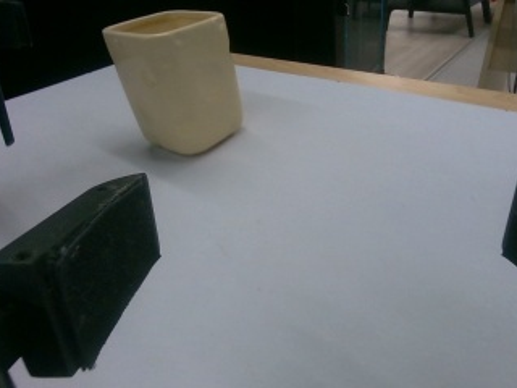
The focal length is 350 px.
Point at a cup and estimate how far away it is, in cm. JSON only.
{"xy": [168, 46], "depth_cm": 26.8}
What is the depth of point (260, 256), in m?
0.228
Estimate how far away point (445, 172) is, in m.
0.285
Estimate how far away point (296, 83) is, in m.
0.469
